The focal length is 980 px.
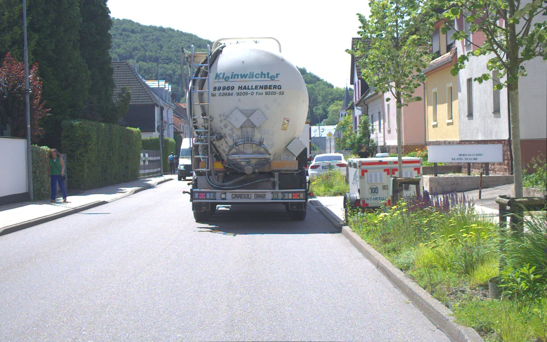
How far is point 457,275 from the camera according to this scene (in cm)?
1002

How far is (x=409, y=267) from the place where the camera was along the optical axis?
39.2 feet

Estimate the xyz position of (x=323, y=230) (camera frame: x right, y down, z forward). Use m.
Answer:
(1.03, 1.24, 19.30)

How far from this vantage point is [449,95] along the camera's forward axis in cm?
4421

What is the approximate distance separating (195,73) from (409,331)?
465 inches

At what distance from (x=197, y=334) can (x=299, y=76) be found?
11511 millimetres

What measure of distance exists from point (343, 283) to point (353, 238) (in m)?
5.87

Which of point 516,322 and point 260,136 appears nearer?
point 516,322

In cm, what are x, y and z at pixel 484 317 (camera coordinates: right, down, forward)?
(173, 121, 792)

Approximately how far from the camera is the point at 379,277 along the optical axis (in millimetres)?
12260

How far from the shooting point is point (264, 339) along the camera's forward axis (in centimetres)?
808

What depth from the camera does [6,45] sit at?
38.3 m

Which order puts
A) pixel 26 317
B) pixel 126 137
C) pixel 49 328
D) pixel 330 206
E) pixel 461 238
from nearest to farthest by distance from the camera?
pixel 49 328 → pixel 26 317 → pixel 461 238 → pixel 330 206 → pixel 126 137

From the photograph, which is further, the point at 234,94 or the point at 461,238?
the point at 234,94

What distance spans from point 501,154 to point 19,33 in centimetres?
1916

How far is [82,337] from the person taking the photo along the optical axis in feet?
26.8

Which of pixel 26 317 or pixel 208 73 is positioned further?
pixel 208 73

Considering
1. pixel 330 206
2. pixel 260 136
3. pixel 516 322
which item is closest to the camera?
pixel 516 322

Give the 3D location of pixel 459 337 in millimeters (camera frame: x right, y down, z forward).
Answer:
(1533, 1381, 7977)

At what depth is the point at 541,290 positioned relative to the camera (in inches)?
320

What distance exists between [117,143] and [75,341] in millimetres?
36368

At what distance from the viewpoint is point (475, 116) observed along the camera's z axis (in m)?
38.8

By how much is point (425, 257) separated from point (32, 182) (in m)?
19.5
